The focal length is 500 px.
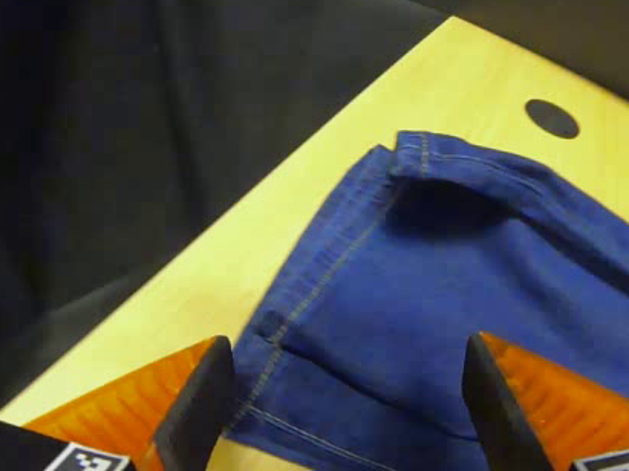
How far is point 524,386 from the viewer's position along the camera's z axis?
113mm

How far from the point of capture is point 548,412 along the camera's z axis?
0.099m

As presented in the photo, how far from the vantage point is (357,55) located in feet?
1.570

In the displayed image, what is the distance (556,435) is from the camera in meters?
0.090

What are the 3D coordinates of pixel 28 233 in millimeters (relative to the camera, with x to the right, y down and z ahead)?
(-357, 13, 540)

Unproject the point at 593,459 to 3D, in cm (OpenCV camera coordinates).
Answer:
(5.0, 5.2, 7.4)

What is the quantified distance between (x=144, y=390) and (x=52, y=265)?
1.856ft

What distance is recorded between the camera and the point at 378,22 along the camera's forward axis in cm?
45.0

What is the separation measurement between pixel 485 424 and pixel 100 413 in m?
0.097

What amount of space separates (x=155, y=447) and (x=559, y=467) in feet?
0.264

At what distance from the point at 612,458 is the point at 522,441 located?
0.023 meters

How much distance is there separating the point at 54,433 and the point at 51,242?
0.564m

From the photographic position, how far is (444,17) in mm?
424

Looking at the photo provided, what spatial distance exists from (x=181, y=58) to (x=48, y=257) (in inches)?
13.41

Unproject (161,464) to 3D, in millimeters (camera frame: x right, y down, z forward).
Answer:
(-32, 56, 89)

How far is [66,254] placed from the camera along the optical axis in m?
0.601

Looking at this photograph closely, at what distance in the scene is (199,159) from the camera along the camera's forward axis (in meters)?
0.645

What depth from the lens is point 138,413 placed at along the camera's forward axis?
0.104 m
